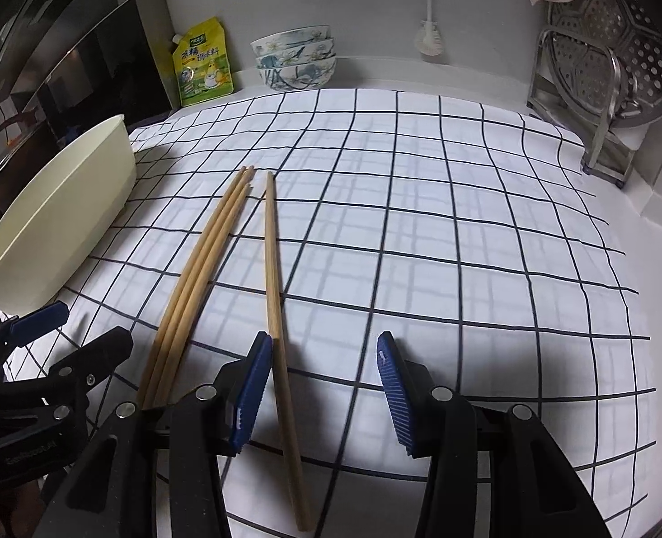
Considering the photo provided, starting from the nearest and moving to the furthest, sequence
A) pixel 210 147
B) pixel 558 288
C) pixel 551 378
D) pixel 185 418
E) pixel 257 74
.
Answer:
pixel 185 418, pixel 551 378, pixel 558 288, pixel 210 147, pixel 257 74

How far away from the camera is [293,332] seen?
137mm

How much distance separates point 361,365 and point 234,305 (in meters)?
0.078

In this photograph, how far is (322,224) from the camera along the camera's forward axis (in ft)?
0.594

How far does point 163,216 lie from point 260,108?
0.642ft

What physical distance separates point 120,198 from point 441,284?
292mm

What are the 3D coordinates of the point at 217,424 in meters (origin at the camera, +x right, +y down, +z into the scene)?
(-0.033, 0.045, 0.066)

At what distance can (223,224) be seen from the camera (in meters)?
0.188

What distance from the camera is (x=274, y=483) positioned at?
91 mm

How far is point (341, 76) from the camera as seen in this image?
1.310 feet

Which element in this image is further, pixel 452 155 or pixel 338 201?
pixel 452 155

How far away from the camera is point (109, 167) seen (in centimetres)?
18.5

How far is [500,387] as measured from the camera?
10.6 centimetres

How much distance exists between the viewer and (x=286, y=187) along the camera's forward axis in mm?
210

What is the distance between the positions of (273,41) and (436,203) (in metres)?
0.301

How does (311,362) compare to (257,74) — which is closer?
(311,362)

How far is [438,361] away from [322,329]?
6.0 centimetres

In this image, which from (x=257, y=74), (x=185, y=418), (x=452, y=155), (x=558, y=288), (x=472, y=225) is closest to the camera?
(x=185, y=418)

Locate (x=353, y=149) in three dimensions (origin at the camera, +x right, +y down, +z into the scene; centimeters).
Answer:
(2.0, -10.9, 23.6)

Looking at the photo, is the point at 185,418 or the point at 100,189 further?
the point at 100,189

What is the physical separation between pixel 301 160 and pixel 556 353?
0.240 metres

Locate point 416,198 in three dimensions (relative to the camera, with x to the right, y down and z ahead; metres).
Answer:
(0.062, -0.051, 0.189)

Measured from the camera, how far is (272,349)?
11.6 centimetres
